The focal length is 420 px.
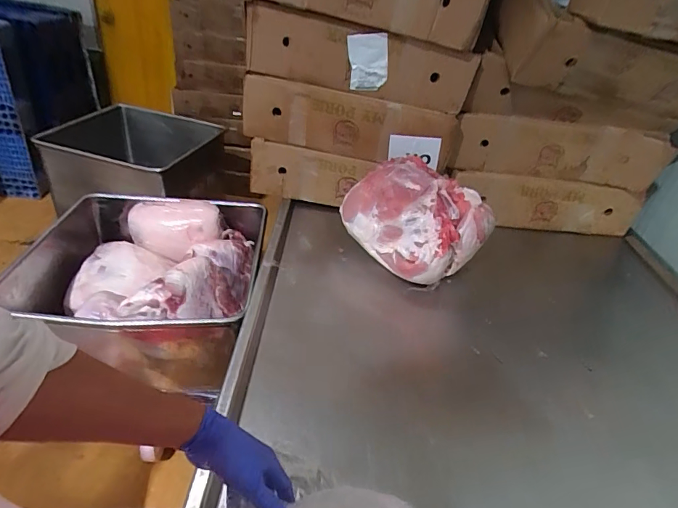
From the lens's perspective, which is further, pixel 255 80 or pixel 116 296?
pixel 116 296

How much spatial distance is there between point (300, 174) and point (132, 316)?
23.26 inches

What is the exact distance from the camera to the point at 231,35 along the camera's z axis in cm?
238.4

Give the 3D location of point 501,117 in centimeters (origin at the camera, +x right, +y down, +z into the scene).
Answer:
(43.6, -36.6, 114.1)

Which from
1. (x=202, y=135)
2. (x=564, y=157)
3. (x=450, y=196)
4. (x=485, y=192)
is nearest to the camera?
(x=450, y=196)

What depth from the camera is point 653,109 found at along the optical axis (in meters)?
1.006

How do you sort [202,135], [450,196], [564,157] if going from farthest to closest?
[202,135]
[564,157]
[450,196]

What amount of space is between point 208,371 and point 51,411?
2.617ft

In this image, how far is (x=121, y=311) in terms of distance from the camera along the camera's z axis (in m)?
1.068

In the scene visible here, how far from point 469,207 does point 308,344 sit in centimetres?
67.2

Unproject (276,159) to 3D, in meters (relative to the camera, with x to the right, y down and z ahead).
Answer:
(-0.178, -0.272, 1.220)

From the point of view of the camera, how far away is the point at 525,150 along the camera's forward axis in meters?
1.191

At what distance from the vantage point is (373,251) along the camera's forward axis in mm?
1027

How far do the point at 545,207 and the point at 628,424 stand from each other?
0.637m

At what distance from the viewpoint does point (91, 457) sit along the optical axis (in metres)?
1.391

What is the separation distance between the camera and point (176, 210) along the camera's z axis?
149.2 centimetres

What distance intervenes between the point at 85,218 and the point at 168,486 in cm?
97.5

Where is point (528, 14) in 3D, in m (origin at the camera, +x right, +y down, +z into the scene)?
(0.449, -0.570, 1.009)

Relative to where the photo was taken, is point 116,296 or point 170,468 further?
point 170,468

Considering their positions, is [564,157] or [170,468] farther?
[170,468]

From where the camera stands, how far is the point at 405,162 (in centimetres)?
107.3

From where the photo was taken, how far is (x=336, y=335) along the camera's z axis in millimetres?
1291

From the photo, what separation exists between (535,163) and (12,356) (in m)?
1.239
